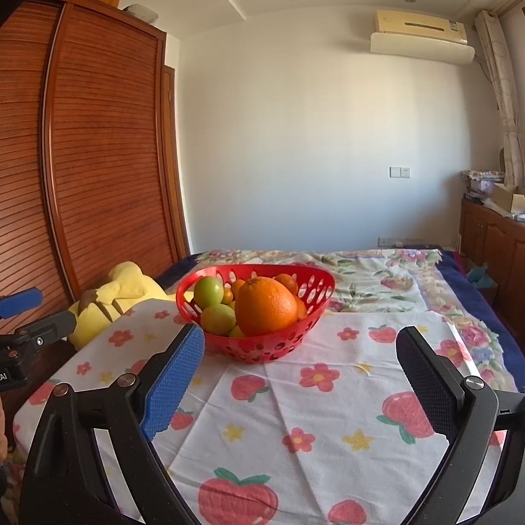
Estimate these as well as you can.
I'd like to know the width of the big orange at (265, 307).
Just about 2.9 inches.

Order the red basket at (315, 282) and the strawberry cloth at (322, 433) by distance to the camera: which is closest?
Looks like the strawberry cloth.

